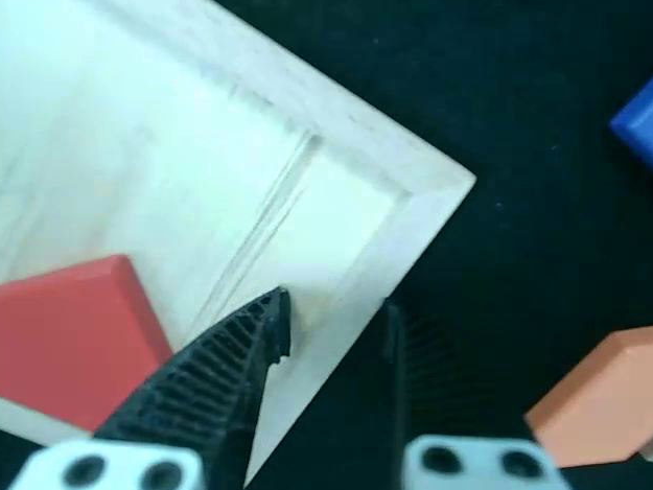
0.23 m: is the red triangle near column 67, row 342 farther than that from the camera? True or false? false
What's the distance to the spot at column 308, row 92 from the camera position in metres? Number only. 0.104
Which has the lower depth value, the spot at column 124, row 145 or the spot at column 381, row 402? spot at column 124, row 145
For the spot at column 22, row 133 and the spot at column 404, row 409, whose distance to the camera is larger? spot at column 22, row 133
